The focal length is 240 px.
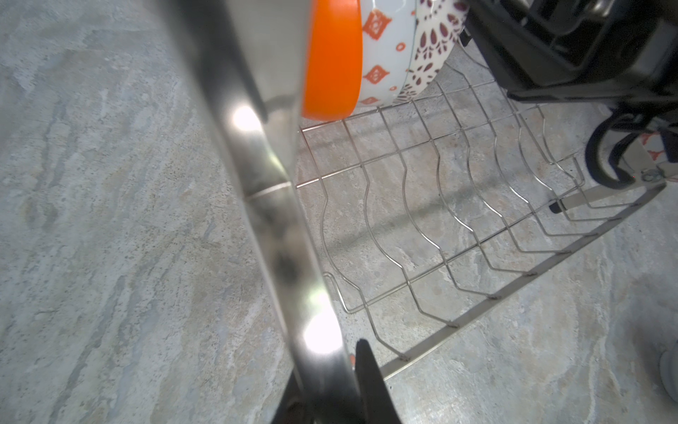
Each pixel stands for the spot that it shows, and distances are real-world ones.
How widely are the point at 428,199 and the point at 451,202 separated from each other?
0.026m

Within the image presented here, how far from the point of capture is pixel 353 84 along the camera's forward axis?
0.393 feet

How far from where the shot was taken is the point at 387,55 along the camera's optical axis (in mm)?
118

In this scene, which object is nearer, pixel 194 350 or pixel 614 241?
pixel 194 350

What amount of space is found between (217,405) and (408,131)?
28.0cm

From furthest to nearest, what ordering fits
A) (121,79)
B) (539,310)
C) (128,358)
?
(539,310), (121,79), (128,358)

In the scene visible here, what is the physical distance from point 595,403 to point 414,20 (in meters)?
0.348

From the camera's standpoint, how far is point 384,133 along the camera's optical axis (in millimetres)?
251

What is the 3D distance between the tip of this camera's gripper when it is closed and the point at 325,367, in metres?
0.047

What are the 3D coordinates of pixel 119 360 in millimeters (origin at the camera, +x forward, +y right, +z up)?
(157, -142, -89)

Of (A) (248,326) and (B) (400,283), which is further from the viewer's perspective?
(B) (400,283)

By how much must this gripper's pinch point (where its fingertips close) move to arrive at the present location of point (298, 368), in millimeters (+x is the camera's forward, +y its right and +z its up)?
(-42, -7, 20)

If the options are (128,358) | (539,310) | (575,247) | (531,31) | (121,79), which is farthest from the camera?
(575,247)

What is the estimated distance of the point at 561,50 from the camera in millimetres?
107

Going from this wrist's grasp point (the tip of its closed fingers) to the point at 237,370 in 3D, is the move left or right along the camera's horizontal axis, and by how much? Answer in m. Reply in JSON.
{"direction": "left", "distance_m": 0.068}

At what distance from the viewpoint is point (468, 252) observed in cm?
23.7

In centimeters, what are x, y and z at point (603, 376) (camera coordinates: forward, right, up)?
(23.5, 26.8, -14.7)

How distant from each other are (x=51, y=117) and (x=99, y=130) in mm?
34

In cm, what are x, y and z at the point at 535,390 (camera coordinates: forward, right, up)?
(21.6, 18.4, -14.7)

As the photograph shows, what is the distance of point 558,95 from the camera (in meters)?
0.120

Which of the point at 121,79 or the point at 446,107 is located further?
the point at 446,107

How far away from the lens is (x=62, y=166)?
7.02 inches

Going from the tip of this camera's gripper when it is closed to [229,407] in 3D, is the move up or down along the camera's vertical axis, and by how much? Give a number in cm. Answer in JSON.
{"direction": "down", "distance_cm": 7.2}

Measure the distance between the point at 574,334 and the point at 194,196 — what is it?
382 mm

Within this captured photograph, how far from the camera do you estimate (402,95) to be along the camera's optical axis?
143 mm

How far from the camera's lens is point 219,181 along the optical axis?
0.201 metres

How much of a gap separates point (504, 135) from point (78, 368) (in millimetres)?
438
